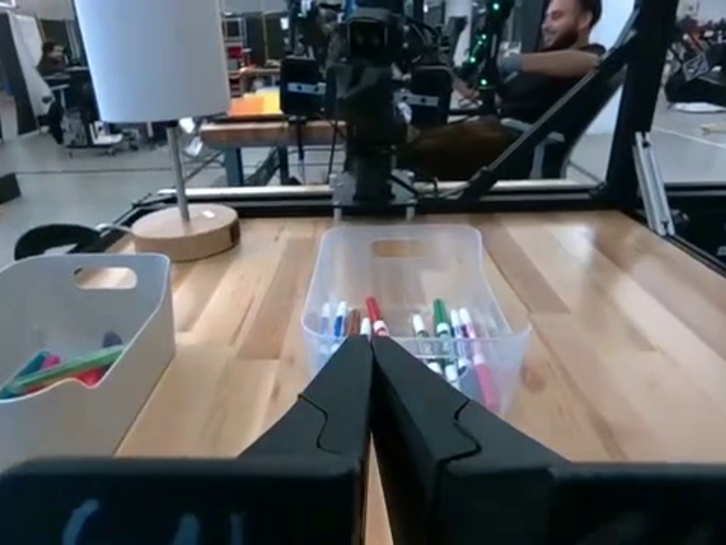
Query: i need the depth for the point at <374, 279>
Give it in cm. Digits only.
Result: 53
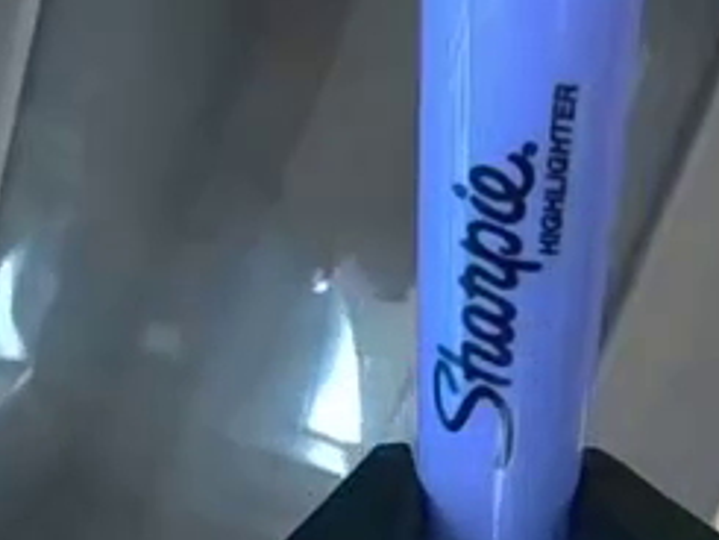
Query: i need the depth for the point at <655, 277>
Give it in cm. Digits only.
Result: 19
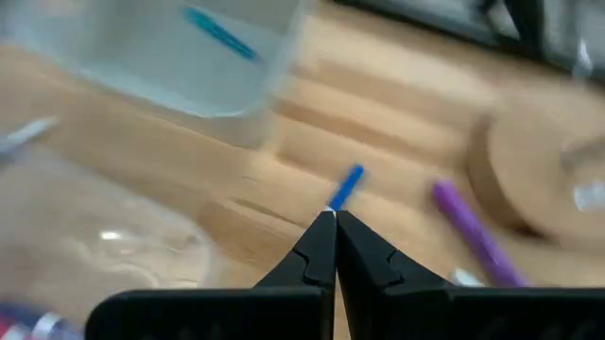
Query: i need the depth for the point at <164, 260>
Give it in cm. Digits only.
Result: 25
